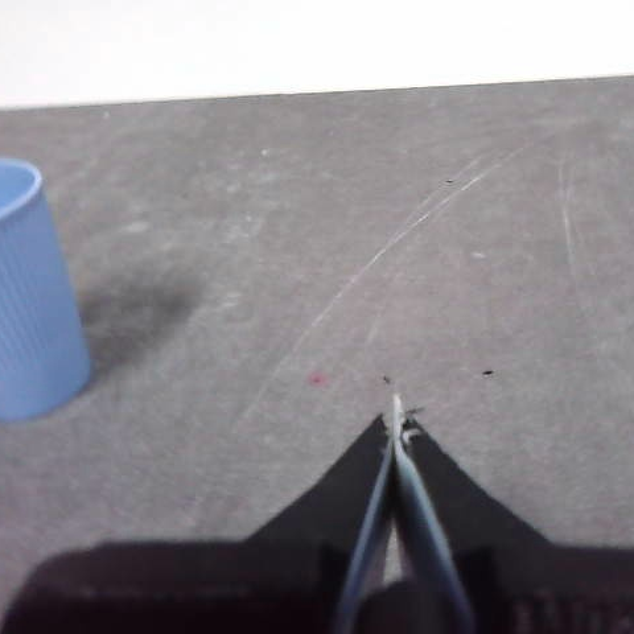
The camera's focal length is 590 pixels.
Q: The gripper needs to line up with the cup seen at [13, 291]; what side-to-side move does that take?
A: 164 mm to the left
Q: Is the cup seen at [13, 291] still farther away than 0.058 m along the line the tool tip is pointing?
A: Yes
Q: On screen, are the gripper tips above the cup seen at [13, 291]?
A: No
